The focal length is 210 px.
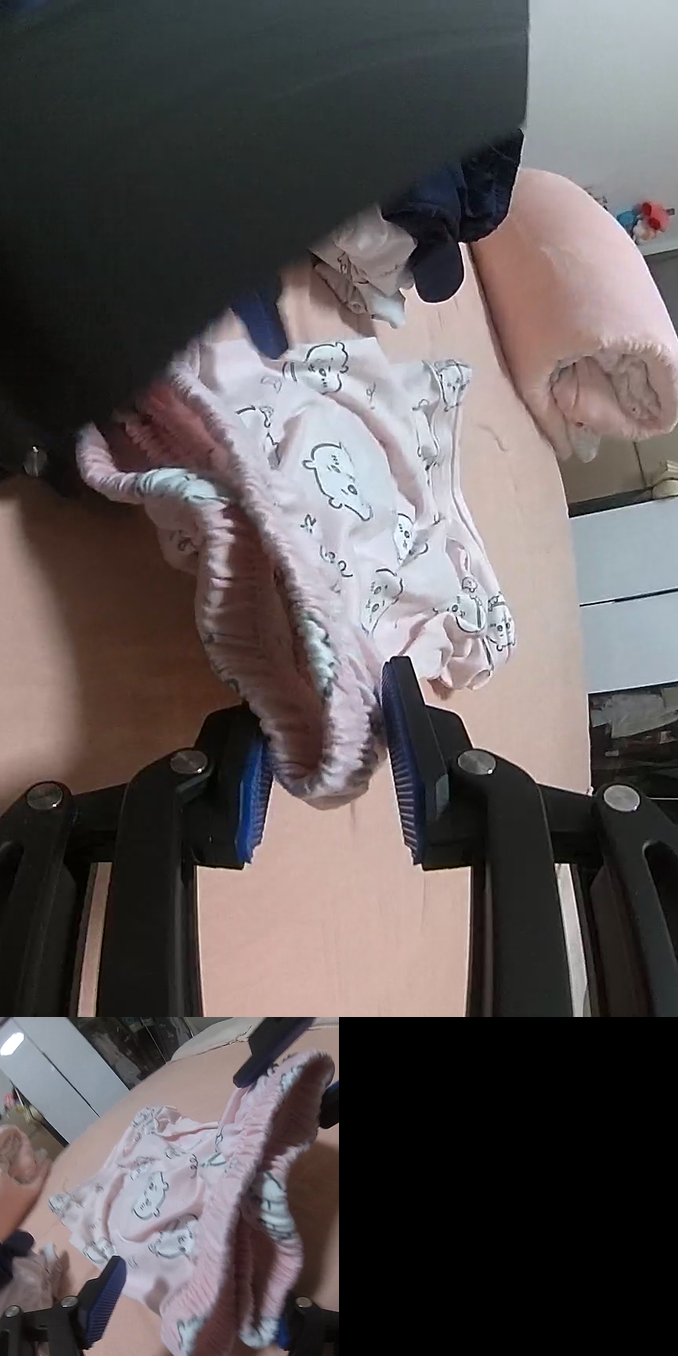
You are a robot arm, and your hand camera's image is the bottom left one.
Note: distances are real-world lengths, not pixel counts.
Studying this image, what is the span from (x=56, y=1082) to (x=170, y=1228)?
2.055 m

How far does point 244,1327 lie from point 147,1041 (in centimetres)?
230.8

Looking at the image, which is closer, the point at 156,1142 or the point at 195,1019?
the point at 156,1142

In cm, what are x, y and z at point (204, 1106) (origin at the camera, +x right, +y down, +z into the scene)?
(5.6, -13.1, 32.8)

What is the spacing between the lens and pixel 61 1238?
0.329 meters

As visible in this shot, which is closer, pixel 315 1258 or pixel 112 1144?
pixel 315 1258

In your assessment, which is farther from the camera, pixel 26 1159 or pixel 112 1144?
pixel 26 1159

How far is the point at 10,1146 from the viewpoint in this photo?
0.881 meters

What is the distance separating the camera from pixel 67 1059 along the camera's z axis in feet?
5.120

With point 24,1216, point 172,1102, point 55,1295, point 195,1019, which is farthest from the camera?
point 195,1019

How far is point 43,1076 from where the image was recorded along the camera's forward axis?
1.535m

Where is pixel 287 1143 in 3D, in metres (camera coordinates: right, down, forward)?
(0.046, -0.018, 0.074)

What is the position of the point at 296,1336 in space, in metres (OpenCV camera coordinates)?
(0.043, 0.051, 0.050)

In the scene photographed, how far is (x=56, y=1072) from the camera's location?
61.85 inches

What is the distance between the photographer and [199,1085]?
1.435ft

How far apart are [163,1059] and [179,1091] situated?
1.783 m

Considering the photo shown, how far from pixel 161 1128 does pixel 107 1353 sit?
0.859 feet

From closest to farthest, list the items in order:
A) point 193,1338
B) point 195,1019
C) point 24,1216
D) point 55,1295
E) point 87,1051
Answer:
point 193,1338 → point 55,1295 → point 24,1216 → point 195,1019 → point 87,1051

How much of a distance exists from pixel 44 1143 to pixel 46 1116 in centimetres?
27.6

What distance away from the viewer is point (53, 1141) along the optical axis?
1.846 m

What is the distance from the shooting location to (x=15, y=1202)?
2.246 ft

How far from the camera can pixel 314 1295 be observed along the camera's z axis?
79mm

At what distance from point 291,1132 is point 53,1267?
289 mm
